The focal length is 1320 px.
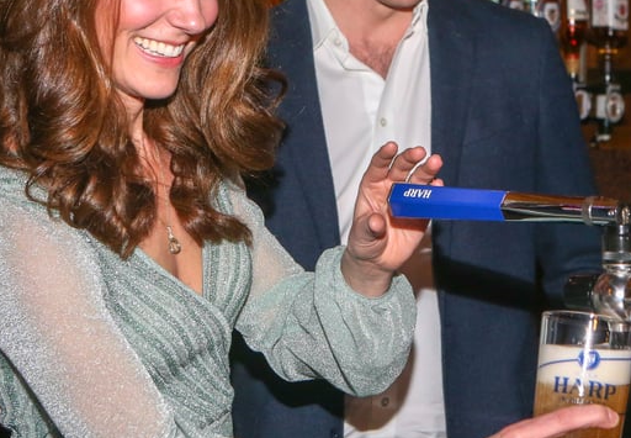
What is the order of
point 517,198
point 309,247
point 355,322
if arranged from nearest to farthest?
point 517,198 < point 355,322 < point 309,247

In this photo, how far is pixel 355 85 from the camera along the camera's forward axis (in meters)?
2.56

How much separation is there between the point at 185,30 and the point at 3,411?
0.52 metres

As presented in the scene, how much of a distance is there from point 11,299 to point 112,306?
6.9 inches

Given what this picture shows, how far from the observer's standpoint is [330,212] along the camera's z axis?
94.6 inches

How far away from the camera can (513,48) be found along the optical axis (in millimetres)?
2598

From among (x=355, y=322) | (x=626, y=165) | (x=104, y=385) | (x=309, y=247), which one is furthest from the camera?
(x=626, y=165)

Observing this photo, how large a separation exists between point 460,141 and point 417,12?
0.98 ft

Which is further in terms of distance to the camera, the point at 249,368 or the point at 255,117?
the point at 249,368

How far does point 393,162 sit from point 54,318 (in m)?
0.49

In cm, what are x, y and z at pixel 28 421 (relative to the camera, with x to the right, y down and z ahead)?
(-34, 24, 161)

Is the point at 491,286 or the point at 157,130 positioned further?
the point at 491,286

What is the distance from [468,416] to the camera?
2462 millimetres

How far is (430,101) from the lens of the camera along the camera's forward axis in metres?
2.56

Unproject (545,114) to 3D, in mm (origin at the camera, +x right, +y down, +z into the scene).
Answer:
(456, -208, 2585)

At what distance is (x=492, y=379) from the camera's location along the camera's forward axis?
2.47 m

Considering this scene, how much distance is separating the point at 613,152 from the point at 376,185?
1847 mm

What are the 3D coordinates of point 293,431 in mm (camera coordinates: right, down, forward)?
(-37, 377, 2373)

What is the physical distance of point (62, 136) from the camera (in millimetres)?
1610

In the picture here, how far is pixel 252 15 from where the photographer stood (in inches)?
75.1

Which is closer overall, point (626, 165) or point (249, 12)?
point (249, 12)

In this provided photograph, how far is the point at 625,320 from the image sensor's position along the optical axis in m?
1.11

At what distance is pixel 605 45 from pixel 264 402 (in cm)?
158
